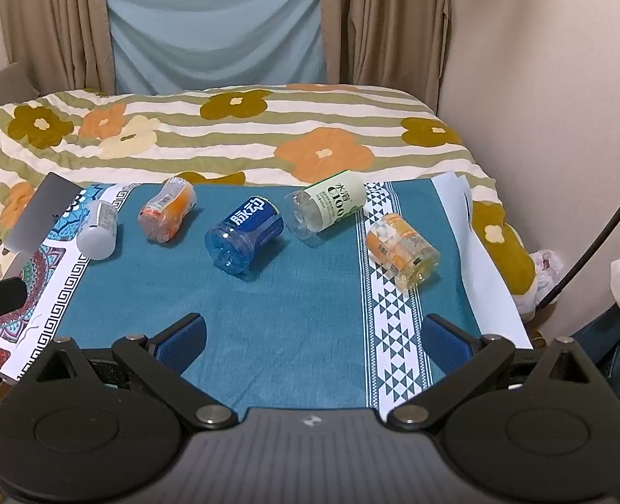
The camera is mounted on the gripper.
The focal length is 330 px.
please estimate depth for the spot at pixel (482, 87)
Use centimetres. Somewhere near 99.1cm.
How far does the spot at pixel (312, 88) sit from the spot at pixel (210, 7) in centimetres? About 68.0cm, straight-line.
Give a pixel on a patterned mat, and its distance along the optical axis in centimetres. (43, 275), 39.5cm
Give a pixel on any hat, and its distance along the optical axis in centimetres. I can't tell, because I don't see any hat.
